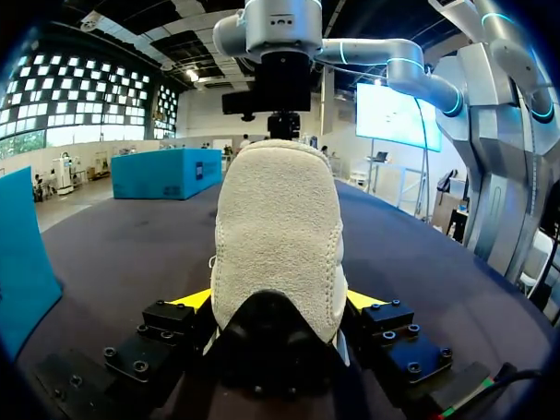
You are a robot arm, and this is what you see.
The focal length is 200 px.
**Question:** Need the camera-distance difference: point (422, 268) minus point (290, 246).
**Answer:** Around 13.2 cm deeper.

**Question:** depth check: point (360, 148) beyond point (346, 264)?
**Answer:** yep

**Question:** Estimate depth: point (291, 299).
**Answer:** Its depth is about 7.4 cm.

